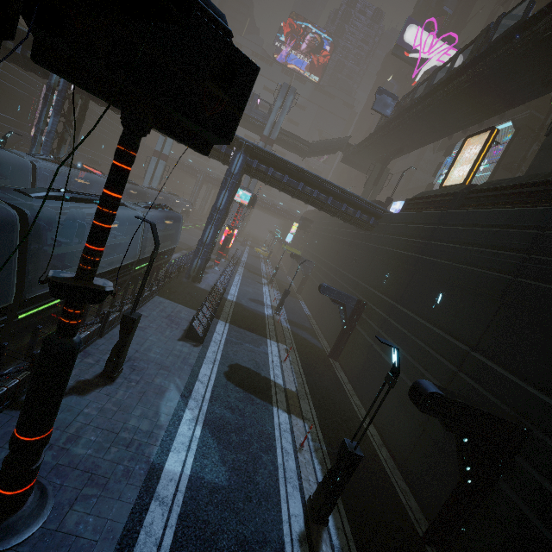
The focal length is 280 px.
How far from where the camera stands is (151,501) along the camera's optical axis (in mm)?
6633

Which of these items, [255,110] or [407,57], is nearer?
[255,110]

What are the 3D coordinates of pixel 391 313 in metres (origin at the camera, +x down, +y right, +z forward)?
(2.26, 6.92, 16.59)

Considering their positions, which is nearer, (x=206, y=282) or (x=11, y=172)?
(x=11, y=172)

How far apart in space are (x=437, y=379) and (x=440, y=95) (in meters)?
25.1

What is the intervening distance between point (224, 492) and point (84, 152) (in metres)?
54.1

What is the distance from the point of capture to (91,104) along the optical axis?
141 ft

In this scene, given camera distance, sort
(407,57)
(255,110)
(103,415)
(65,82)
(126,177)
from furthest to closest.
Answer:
(407,57) → (255,110) → (65,82) → (103,415) → (126,177)

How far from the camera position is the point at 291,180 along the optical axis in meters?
22.2

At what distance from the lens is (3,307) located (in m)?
7.61

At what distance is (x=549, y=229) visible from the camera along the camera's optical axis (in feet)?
32.7

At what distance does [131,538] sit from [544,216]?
51.3ft

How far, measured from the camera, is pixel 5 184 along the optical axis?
1413 cm

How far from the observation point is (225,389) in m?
11.8

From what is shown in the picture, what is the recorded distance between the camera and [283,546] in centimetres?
696

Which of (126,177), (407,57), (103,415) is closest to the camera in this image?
(126,177)

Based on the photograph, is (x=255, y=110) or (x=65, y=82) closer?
(x=65, y=82)

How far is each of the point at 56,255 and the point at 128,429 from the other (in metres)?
8.86

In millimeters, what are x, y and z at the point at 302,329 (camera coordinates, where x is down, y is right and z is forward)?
(4706, 2296, 24094)

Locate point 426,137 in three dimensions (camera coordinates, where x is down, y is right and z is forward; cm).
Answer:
(-1568, 1705, 3127)

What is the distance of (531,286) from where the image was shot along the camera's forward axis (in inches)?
376

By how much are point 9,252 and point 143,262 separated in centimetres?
1012

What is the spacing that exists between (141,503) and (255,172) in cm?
2087
